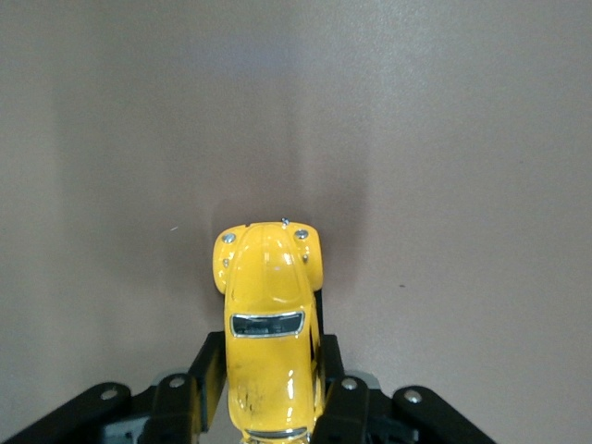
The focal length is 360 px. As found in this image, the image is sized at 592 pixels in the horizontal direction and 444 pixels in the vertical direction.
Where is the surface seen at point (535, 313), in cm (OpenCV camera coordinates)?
(11.7, 4.4, 17.5)

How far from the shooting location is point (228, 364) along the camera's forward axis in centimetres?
14.8

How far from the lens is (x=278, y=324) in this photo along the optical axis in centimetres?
14.4

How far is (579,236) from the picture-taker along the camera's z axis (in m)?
0.170

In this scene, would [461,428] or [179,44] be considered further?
[179,44]

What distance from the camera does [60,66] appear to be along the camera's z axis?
0.160 metres

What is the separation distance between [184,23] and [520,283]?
198mm

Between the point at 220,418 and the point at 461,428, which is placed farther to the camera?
the point at 220,418

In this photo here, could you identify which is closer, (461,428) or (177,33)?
(461,428)

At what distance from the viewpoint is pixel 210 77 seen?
160 mm

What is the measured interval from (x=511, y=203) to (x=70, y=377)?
234mm

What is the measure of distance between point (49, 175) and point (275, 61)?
118 mm

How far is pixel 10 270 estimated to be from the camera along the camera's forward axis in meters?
0.173

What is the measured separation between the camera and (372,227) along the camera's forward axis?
169 mm

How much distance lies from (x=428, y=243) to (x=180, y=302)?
12.3cm

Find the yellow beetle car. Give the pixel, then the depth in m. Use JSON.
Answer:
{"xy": [268, 305], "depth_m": 0.144}

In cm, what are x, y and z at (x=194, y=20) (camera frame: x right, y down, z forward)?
(-4.6, -8.9, 15.7)

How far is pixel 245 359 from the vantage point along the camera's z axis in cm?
14.5
